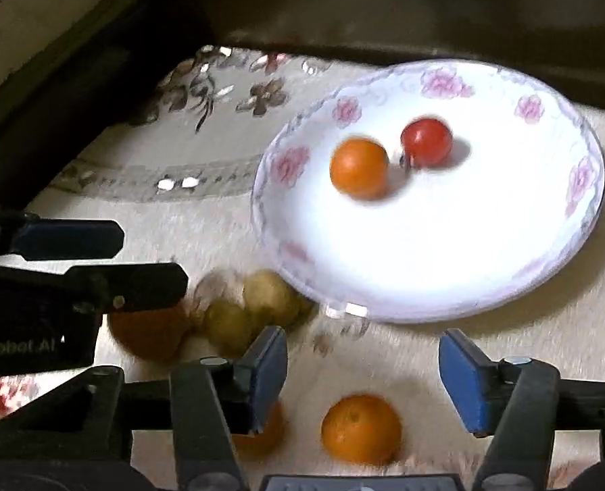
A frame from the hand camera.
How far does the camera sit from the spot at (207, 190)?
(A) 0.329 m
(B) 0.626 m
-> A
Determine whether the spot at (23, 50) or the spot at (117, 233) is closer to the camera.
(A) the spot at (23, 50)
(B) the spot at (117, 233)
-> B
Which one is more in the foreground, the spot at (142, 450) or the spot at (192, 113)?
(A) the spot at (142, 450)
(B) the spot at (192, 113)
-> A
